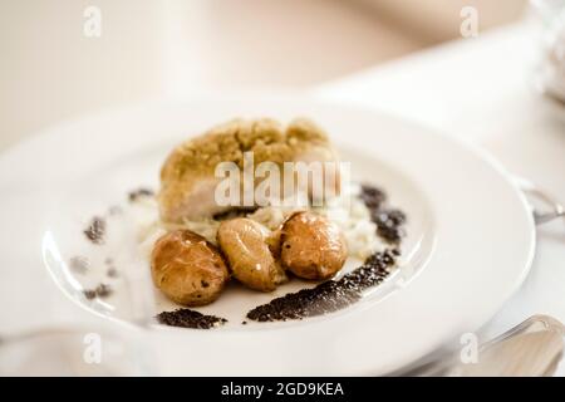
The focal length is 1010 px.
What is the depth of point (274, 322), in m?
0.49
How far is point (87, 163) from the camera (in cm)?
61.7
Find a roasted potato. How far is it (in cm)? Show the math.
Pixel: (188, 268)
Endpoints: (157, 240), (219, 295)
Size in pixels = √((219 − 157)² + (295 − 240)²) = 83 px
Actual size ≈ 4.1 cm
Distance from the camera = focal length × actual size ÷ size in pixels = 1010 × 4.1 ÷ 83 = 49.9 cm
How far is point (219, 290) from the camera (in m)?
0.50
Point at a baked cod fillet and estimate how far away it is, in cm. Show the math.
Pixel: (231, 147)
Endpoints: (160, 190), (322, 130)
Size in pixels = √((322 − 160)² + (190 − 130)²) = 173 px
Actual size ≈ 9.7 cm
Distance from the camera = focal length × actual size ÷ size in pixels = 1010 × 9.7 ÷ 173 = 56.6 cm
